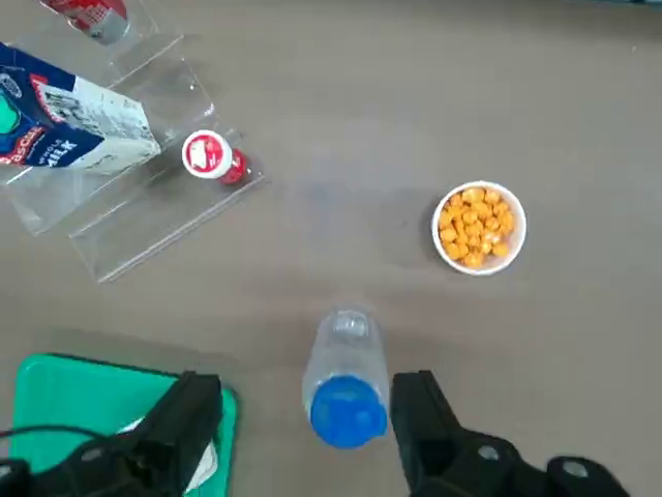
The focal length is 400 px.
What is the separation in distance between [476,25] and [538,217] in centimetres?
28.2

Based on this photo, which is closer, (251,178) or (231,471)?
(251,178)

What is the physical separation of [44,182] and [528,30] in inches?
28.71

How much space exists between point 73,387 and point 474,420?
0.612 meters

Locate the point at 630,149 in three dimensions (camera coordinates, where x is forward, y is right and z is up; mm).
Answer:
(554, 414, 144)

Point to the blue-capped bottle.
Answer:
(347, 388)

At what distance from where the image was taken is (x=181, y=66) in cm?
57.1

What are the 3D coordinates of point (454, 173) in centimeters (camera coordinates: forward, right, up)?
(56.7, 17.1, 11.3)

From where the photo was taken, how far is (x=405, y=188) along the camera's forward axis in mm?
572

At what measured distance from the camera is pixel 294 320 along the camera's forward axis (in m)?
0.595

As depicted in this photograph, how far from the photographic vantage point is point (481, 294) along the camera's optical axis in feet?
1.903

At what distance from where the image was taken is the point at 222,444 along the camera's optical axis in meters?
0.589

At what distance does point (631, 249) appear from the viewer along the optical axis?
56.5cm

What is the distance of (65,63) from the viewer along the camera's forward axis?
0.577 metres

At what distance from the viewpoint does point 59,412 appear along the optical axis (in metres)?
0.615

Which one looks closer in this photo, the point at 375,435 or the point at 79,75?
the point at 375,435

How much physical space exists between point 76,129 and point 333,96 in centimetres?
33.1

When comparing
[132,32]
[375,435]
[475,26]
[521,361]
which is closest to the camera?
[375,435]
